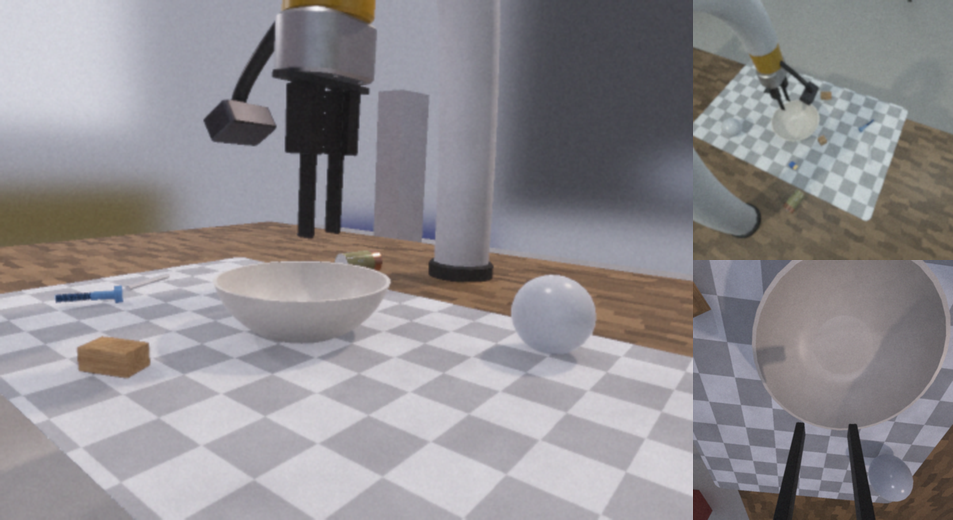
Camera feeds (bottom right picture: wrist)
How far is the ball at (890, 478) from me, looking through this camera? Use inches.
8.9 in

Give me the difference in range between the spot at (849, 480) and the bowl at (850, 338), the first being farther. Use inches.
6.3 in

Tell me the distance from the viewpoint to the spot at (946, 482). Use inches.
12.6 in

Looking from the camera, how much further away is the spot at (724, 431) than the spot at (830, 312)? Use inches.
4.1 in

The spot at (722, 279) is how far from the camera? Use inches.
5.8 in

Could you estimate how far the spot at (705, 388) is from the camera? Use inches.
8.4 in

How far from the camera would you say the spot at (952, 427) is? Use inches.
9.4 in

